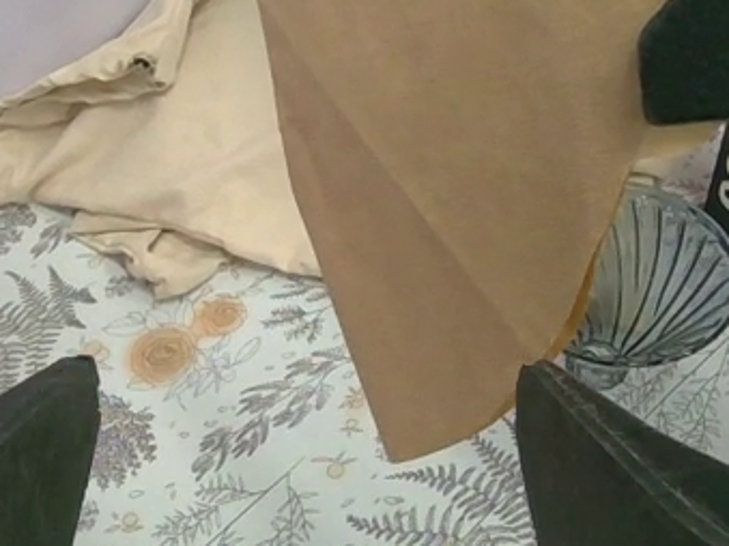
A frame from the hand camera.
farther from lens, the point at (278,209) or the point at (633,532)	The point at (278,209)
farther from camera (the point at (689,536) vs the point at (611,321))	The point at (611,321)
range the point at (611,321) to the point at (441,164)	36 cm
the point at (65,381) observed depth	13 cm
